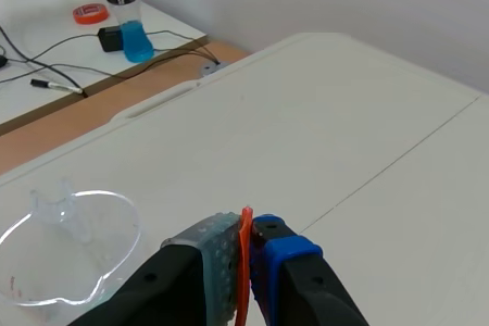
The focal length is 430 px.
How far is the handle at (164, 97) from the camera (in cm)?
55.3
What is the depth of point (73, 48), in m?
1.04
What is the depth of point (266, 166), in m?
0.44
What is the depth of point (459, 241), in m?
0.37
